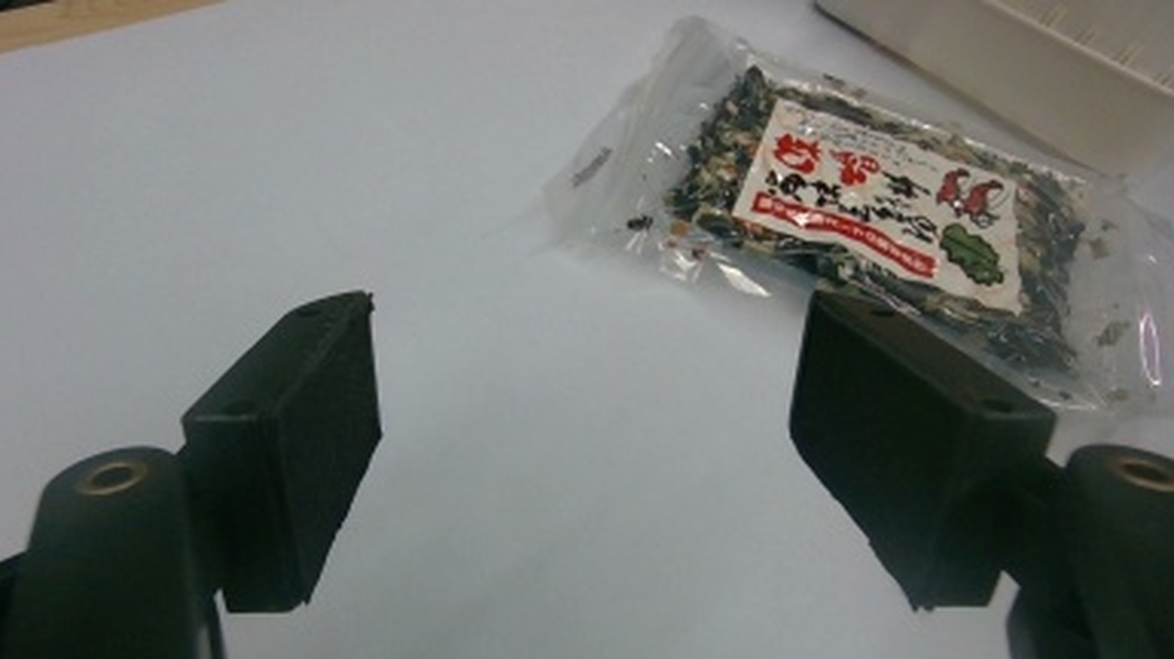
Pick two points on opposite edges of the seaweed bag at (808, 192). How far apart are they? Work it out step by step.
Physical span ~ 25.2 cm
Opposite edges: (608, 119), (1159, 320)
Span in the image = sqrt((1159 - 608)**2 + (320 - 119)**2) = 587 px
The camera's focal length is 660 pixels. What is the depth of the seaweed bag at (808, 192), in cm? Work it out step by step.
Distance from the camera = focal length * physical span / span in the image = 660 * 25.2 / 587 = 28.3 cm
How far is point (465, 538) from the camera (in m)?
0.20
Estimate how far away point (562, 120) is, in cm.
32.6
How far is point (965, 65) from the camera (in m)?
0.36
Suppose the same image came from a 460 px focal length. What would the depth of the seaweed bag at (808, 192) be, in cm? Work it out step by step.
Distance from the camera = focal length * physical span / span in the image = 460 * 25.2 / 587 = 19.7 cm
